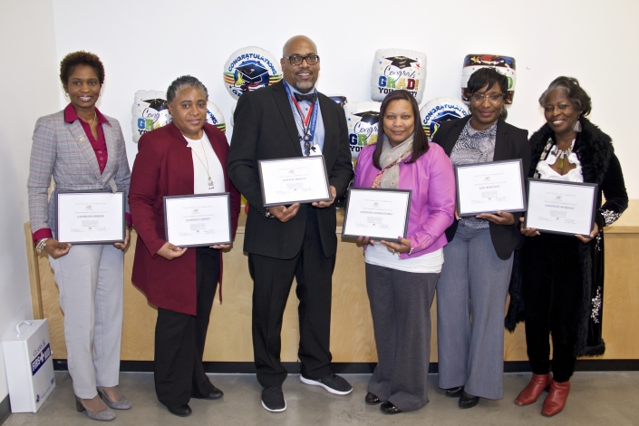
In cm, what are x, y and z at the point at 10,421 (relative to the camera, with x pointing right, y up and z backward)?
(-158, -106, -262)

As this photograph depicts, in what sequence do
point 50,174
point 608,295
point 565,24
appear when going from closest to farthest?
point 50,174
point 608,295
point 565,24

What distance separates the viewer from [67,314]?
2.47 metres

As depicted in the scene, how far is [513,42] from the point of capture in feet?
11.9

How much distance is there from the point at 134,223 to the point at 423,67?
1.95 meters

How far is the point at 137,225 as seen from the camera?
7.73 feet

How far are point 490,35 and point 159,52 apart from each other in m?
2.30

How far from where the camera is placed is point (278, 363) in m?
2.71

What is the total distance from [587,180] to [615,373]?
4.68ft

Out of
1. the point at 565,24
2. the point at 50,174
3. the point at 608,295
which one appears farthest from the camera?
the point at 565,24

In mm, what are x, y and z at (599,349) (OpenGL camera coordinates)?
(1504, -732, -2762)

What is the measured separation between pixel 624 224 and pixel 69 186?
118 inches

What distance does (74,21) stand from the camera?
3449 millimetres

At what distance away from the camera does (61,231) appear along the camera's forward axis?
2346mm

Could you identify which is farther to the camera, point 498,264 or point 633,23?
point 633,23

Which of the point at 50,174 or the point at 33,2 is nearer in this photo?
the point at 50,174

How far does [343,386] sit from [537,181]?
1.49 metres

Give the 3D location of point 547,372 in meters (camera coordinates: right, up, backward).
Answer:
(1.24, -0.87, -2.80)

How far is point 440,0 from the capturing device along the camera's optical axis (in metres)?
3.55

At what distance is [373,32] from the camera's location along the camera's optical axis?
11.7 feet

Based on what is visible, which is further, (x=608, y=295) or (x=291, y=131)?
(x=608, y=295)

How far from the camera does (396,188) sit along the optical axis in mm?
2359

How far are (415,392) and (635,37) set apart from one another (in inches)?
116
